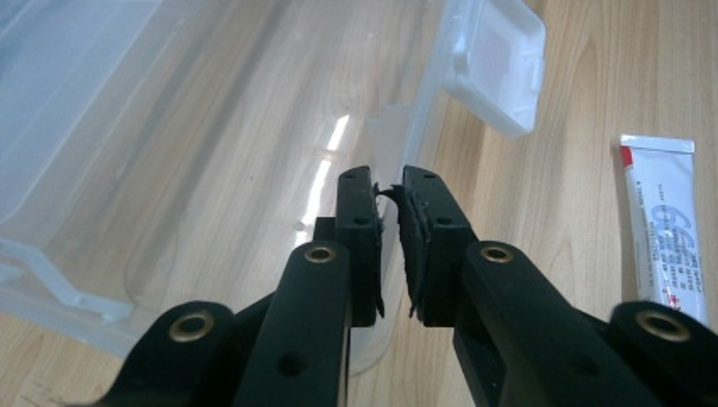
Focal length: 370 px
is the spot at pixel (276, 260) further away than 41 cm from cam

no

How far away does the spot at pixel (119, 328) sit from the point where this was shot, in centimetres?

22.0 cm

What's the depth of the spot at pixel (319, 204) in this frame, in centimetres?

22.9 cm

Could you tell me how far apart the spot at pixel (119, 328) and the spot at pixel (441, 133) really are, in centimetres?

23.2 cm

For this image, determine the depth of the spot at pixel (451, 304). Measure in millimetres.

84 mm

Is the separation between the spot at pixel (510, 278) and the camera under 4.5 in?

yes

